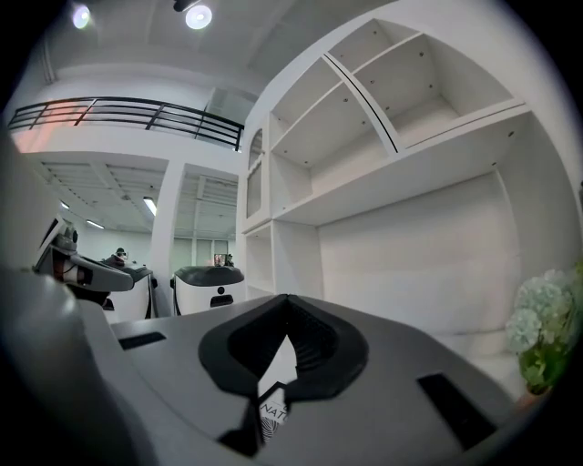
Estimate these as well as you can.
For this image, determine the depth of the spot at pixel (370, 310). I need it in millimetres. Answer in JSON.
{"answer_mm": 407}

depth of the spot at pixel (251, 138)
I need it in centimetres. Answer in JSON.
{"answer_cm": 78.5}

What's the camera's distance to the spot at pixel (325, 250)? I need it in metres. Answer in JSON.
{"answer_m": 0.604}

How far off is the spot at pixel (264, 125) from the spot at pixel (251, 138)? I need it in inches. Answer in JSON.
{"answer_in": 6.8}

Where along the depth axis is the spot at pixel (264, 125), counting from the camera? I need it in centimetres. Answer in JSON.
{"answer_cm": 64.9}

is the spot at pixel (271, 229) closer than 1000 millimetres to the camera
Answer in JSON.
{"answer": true}

